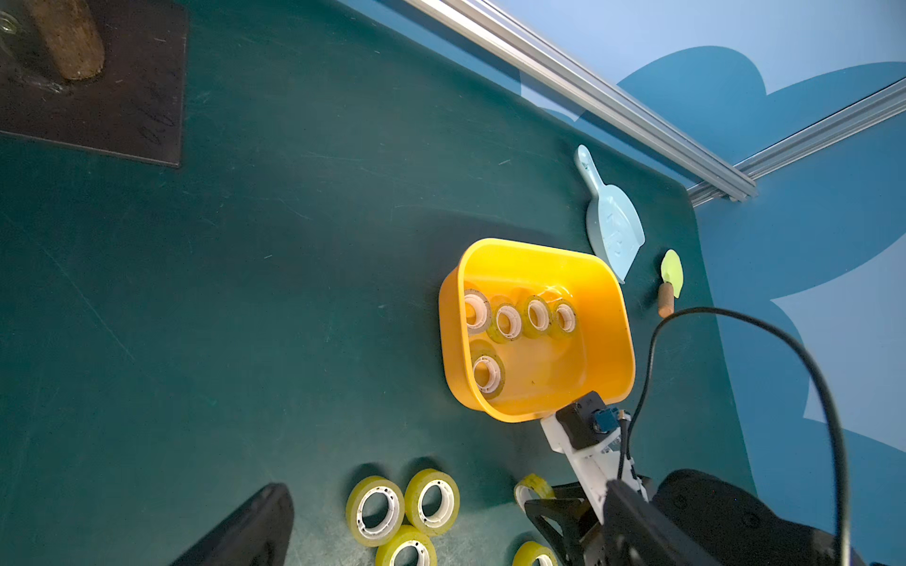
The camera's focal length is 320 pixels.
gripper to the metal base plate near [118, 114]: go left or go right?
left

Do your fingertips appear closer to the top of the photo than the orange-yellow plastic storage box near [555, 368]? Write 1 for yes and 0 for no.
0

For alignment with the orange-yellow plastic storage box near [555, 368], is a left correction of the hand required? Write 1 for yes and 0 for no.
0

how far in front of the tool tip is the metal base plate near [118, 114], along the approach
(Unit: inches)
8.1in

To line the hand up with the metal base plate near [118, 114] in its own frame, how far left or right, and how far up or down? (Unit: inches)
left 9.6in, then up 3.8in

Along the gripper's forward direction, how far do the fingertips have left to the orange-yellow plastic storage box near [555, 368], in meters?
0.253m

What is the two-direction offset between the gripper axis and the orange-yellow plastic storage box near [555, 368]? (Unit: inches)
right 5.2in, then down 6.4in

